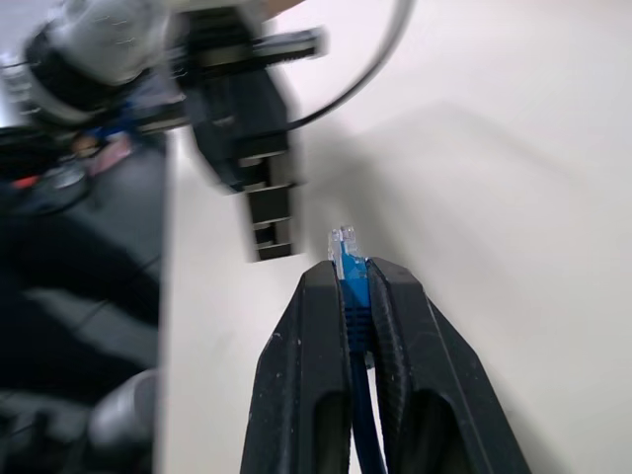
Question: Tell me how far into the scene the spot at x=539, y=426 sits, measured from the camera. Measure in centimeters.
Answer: Depth: 15.0 centimeters.

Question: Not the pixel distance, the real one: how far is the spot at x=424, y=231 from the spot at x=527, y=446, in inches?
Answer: approx 4.7 inches

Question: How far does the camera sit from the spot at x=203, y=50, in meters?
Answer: Estimated at 0.170 meters.

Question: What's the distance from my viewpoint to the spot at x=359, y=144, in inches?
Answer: 12.1 inches from the camera.

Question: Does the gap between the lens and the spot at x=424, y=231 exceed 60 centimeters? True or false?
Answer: false

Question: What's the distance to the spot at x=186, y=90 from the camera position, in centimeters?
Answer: I'd estimate 17.5 centimeters.

